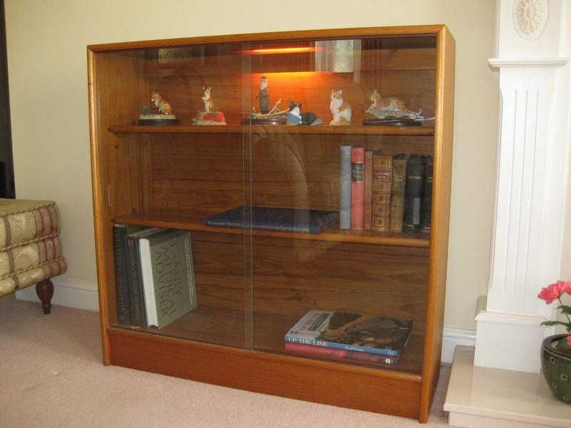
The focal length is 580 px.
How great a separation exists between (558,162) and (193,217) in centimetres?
123

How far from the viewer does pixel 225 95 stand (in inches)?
75.2

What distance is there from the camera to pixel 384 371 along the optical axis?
1.79 meters

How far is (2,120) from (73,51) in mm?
538

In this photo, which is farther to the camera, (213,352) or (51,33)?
(51,33)

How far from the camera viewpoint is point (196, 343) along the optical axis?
2.02 meters

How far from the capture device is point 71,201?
2809mm

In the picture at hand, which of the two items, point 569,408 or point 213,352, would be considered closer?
point 569,408

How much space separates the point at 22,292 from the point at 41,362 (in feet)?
2.99

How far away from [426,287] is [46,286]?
180 centimetres

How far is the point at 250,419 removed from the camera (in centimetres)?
179

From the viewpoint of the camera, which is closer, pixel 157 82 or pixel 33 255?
pixel 157 82

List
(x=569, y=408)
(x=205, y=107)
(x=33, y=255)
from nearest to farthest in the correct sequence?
(x=569, y=408)
(x=205, y=107)
(x=33, y=255)

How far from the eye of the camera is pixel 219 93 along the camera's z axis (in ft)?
6.28

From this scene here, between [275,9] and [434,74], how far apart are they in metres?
0.88

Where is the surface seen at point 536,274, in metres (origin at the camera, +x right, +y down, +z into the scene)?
(0.81, 0.20, 1.88)

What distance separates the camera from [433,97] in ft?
5.37

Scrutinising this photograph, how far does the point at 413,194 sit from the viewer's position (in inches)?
68.2

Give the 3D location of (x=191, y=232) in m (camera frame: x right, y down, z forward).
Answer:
(-0.34, 0.07, 2.09)

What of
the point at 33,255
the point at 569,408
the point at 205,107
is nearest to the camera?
the point at 569,408

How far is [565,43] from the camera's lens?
1.84 m

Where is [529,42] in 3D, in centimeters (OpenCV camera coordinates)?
(75, -53, 178)

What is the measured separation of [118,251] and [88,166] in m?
0.79
